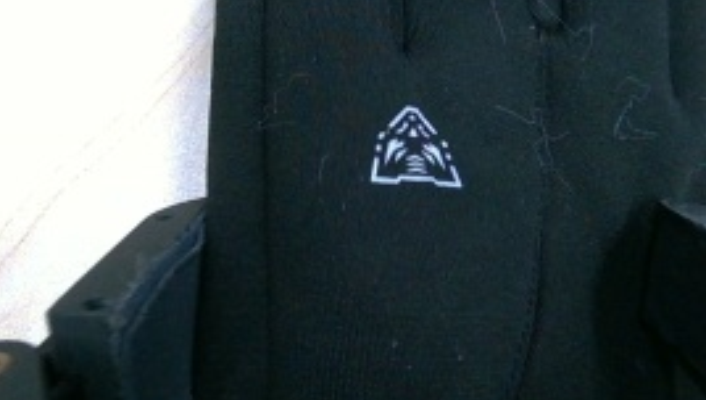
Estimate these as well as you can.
Input: What's the camera's distance to the small white triangle logo at (414, 148)?
Output: about 9.1 centimeters
Input: Is the black glove at (446, 80) less than 15 centimeters from the camera?
Output: yep
Input: Distance from the black glove at (446, 80) to the spot at pixel (636, 190)?
Output: about 3.7 centimeters
